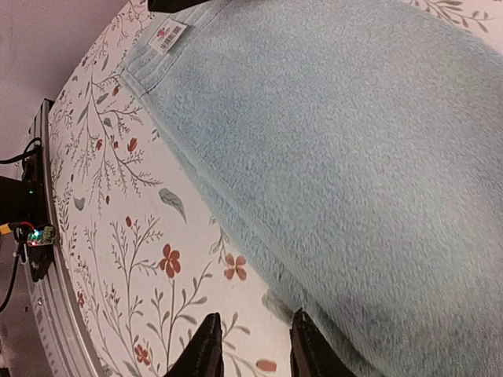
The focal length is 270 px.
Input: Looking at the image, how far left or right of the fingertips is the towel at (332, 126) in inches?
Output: 1.4in to the right
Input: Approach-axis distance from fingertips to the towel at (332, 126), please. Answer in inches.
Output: 2.2in
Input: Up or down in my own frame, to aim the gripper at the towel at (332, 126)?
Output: up
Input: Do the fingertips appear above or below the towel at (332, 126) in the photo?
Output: below
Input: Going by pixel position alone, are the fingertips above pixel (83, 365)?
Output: yes
